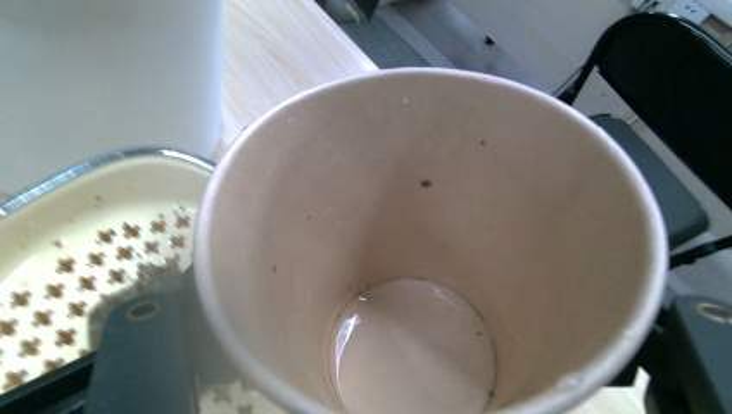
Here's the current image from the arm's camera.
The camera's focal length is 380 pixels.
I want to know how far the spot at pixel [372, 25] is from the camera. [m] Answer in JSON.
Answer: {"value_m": 1.735}
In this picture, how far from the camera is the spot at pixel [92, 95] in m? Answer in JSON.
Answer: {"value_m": 0.207}
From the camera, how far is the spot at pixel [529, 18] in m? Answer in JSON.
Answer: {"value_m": 1.354}
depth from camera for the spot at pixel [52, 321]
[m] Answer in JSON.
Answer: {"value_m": 0.151}
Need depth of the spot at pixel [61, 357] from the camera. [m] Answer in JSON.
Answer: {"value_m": 0.146}
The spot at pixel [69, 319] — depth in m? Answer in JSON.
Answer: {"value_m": 0.153}
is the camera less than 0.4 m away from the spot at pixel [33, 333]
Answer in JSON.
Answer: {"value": true}
